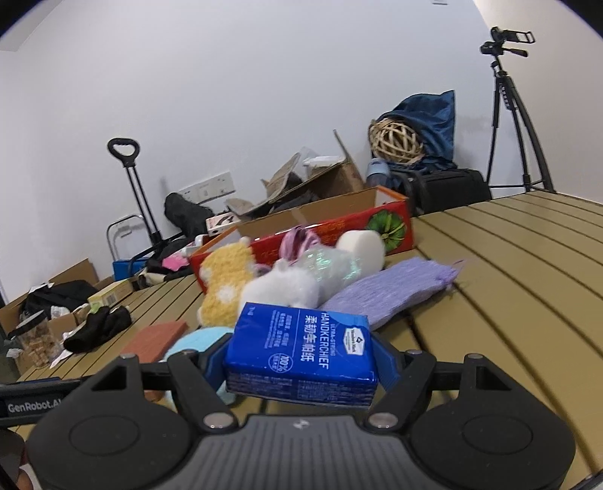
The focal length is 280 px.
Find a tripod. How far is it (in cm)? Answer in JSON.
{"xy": [504, 86], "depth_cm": 62.5}
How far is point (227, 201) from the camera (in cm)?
84.4
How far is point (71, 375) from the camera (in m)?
0.291
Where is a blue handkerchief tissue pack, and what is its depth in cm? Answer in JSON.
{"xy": [302, 347], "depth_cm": 11.7}
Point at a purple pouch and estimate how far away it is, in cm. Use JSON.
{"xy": [392, 290], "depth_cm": 21.8}
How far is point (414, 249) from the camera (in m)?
0.371
